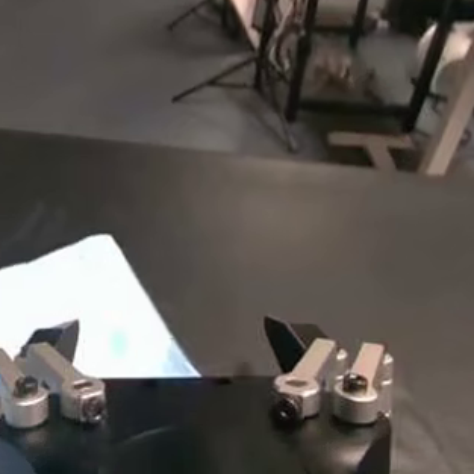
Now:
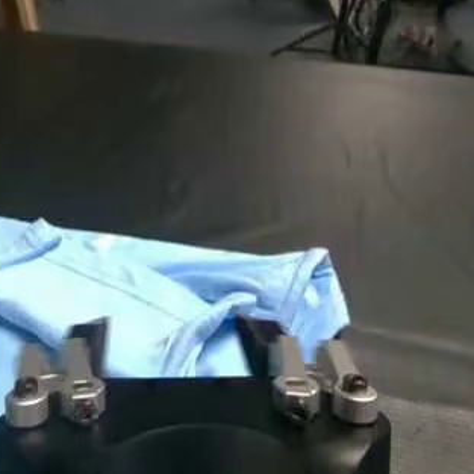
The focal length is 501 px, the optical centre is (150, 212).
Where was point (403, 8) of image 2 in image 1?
[319, 40]
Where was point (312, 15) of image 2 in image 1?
[232, 46]
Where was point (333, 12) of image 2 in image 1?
[252, 45]
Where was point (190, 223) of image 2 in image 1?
out of view
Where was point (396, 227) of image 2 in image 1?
out of view
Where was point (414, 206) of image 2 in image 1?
out of view
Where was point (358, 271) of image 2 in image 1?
out of view
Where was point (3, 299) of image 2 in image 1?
out of view
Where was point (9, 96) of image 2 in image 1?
out of view
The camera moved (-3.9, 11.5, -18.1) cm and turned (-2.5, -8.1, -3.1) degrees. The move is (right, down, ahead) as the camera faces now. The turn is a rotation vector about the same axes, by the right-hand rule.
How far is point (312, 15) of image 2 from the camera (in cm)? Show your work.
Same point in image 1: (232, 46)
Lens distortion: small
With the camera's turn undone = (232, 46) rotated by (2.5, 8.1, 3.1) degrees = (319, 22)
Shift in x = 319 - 312 = 7 px, too small to triangulate
Depth ≈ 289.7 cm
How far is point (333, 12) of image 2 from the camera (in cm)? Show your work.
Same point in image 1: (252, 45)
Lens distortion: small
With the camera's turn undone = (252, 45) rotated by (2.5, 8.1, 3.1) degrees = (341, 21)
Shift in y = 21 - 12 = 9 px, too small to triangulate
Depth ≈ 289.6 cm
